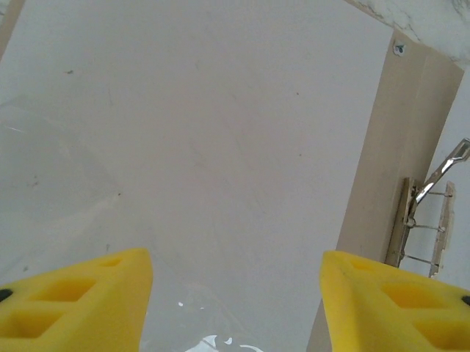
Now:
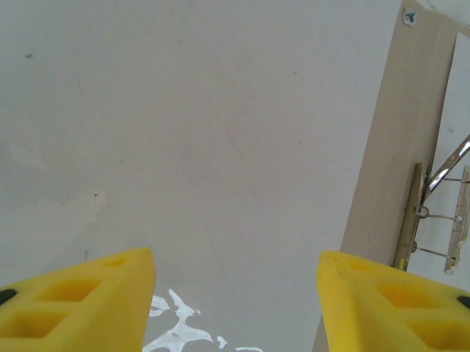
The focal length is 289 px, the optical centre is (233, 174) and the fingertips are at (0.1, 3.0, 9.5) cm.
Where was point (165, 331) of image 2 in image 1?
[173, 325]
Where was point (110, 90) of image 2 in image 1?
[136, 103]
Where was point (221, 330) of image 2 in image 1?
[224, 326]
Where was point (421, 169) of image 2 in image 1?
[408, 183]
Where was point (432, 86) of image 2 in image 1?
[420, 109]
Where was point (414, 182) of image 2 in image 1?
[402, 195]
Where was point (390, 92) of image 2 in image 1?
[381, 113]
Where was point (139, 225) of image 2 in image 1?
[153, 223]
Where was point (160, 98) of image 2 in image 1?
[178, 111]
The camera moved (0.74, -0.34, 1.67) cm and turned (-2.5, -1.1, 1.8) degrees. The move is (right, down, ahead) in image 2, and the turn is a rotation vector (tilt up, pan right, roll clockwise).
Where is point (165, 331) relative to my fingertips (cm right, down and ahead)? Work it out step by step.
Match in image 1: (173, 325)
Lens distortion: small
Without the rotation = (173, 325) rotated by (2.5, 1.1, -1.8) degrees = (184, 310)
Disparity in y = 310 − 331 = -21 px
Pixels from centre = 310 − 174 = 136 px
Depth = (focal length × move down − pixels from centre × move ahead) ÷ disparity = (289 × (-0.34) − 136 × 1.67) ÷ (-21) = (-98.26 − 227.12) ÷ (-21) = -325.38 ÷ (-21) = 15.5 cm
Right of the camera = (x − centre x) × depth ÷ focal length = (165 − 233) × 15.5 ÷ 289 = -3.6 cm
Down from the camera = (y − centre y) × depth ÷ focal length = (331 − 174) × 15.5 ÷ 289 = 8.4 cm
Offset = (right, down, depth) − fingertips = (-3.6, 8.4, 15.5) − (0.1, 3.0, 9.5) = (-3.7, 5.4, 6.0) cm
Between the fingers? no
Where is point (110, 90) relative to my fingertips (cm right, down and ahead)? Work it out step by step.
Match in image 1: (136, 103)
Lens distortion: small
Without the rotation = (136, 103) rotated by (2.5, 1.1, -1.8) degrees = (139, 93)
Disparity in x = 139 − 110 = 29 px
Pixels from centre = 139 − 233 = -94 px
Depth = (focal length × move right − pixels from centre × move ahead) ÷ disparity = (289 × 0.74 − (-94) × 1.67) ÷ 29 = (213.86 − (-156.98)) ÷ 29 = 370.84 ÷ 29 = 12.8 cm
Right of the camera = (x − centre x) × depth ÷ focal length = (110 − 233) × 12.8 ÷ 289 = -5.4 cm
Down from the camera = (y − centre y) × depth ÷ focal length = (90 − 174) × 12.8 ÷ 289 = -3.7 cm
Offset = (right, down, depth) − fingertips = (-5.4, -3.7, 12.8) − (0.1, 3.0, 9.5) = (-5.5, -6.7, 3.3) cm
Between the fingers? no
